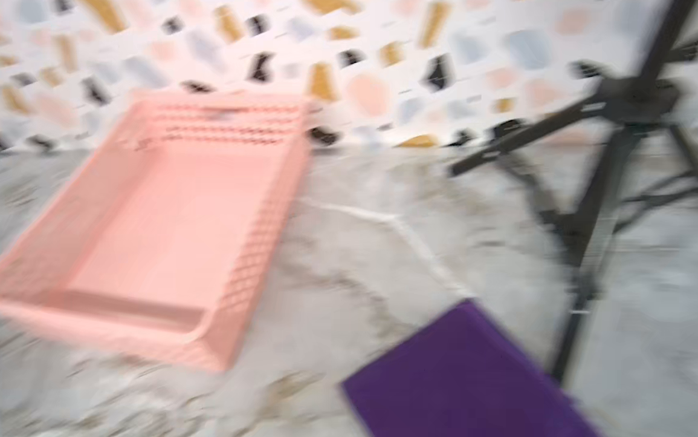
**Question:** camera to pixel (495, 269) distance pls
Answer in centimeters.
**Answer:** About 43.2 centimeters.

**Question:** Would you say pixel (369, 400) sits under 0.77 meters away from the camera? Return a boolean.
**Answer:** True

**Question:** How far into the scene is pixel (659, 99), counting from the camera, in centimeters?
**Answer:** About 32.6 centimeters.

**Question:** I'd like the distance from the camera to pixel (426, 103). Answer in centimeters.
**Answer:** About 56.9 centimeters.

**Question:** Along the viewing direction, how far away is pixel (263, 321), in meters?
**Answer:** About 0.409 meters.

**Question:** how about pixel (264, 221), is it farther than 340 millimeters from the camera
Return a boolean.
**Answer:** True

